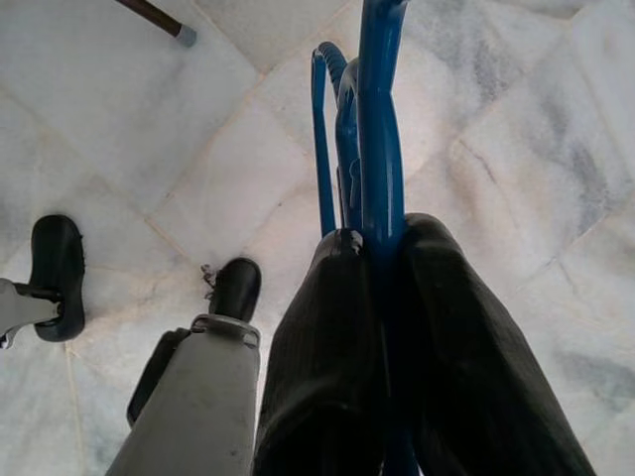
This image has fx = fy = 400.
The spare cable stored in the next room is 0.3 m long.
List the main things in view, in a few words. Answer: Blue tubular object, black gripper fingers, grey legs with black feet, brown leg tip, pale floor
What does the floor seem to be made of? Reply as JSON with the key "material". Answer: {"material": "marble"}
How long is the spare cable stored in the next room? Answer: 0.3 m
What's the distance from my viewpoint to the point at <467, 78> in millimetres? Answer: Around 663 millimeters.
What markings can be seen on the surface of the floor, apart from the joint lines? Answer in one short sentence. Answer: It has cloudy grey patches and veins.
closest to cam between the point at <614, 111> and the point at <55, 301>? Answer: The point at <55, 301> is closer to the camera.
